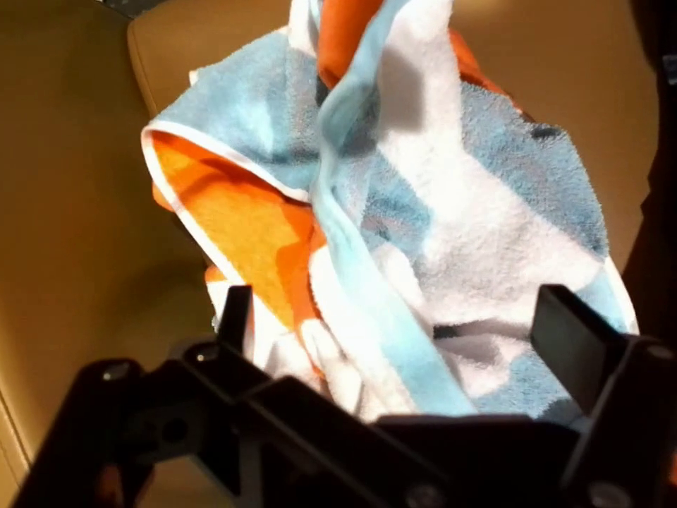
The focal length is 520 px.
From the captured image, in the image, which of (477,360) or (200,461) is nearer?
(200,461)

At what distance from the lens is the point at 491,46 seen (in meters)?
0.399

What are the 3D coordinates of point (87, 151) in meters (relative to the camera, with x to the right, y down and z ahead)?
(-0.161, -0.066, 0.322)

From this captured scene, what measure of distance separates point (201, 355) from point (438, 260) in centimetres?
23.7

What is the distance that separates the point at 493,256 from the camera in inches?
12.84

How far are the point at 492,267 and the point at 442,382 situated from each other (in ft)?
0.377

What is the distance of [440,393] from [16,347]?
191 millimetres

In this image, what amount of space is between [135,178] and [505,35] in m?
0.297

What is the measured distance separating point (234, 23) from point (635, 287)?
1.226 ft

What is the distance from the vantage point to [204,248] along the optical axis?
1.065ft

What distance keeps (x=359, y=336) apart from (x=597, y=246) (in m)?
0.171

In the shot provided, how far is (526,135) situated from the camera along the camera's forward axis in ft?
1.023

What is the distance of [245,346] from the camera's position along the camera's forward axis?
0.424ft

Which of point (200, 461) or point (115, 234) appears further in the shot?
point (115, 234)

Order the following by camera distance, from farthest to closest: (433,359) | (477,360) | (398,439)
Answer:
(477,360)
(433,359)
(398,439)

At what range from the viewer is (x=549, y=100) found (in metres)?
0.403

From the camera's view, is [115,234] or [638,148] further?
[638,148]

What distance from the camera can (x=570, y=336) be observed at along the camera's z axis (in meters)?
0.145

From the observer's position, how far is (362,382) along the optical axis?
10.07 inches

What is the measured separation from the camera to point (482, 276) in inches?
12.82

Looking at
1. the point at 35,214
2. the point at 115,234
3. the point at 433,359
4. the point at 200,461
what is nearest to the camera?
the point at 200,461

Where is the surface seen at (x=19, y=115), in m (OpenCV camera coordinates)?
(-0.169, -0.073, 0.263)

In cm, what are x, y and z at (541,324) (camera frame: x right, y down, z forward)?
(6.1, 2.1, 16.1)
